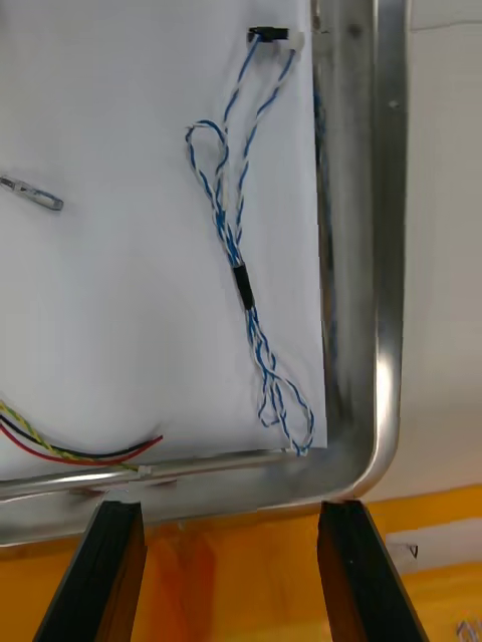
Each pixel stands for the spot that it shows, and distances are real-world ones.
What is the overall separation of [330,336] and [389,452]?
0.188ft

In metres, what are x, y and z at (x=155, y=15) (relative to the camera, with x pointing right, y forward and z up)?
(-0.026, 0.133, 0.103)

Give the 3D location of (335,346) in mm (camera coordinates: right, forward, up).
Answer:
(47, 180, -12)

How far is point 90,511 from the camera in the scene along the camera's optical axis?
191 mm

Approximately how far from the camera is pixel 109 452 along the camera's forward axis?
20.1 cm

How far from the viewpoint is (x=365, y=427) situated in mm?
177

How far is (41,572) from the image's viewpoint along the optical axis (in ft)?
0.616

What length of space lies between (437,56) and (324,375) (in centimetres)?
13.5

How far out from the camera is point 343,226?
6.18 inches

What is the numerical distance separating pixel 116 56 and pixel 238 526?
0.755 feet

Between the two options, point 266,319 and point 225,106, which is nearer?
point 225,106

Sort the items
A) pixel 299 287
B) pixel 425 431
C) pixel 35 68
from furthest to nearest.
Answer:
pixel 425 431 → pixel 299 287 → pixel 35 68

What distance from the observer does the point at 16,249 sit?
160mm

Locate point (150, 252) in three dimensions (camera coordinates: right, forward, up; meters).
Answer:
(-0.034, 0.164, 0.028)

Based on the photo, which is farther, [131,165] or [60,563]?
[60,563]

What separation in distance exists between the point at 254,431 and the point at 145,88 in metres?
0.157

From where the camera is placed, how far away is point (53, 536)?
0.601 ft

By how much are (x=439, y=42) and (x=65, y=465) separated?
246 millimetres

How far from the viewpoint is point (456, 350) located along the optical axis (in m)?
0.193

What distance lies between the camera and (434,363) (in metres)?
0.196

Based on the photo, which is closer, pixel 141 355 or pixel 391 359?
pixel 391 359

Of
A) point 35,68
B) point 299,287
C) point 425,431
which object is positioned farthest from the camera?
point 425,431

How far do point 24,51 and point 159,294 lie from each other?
0.320 feet
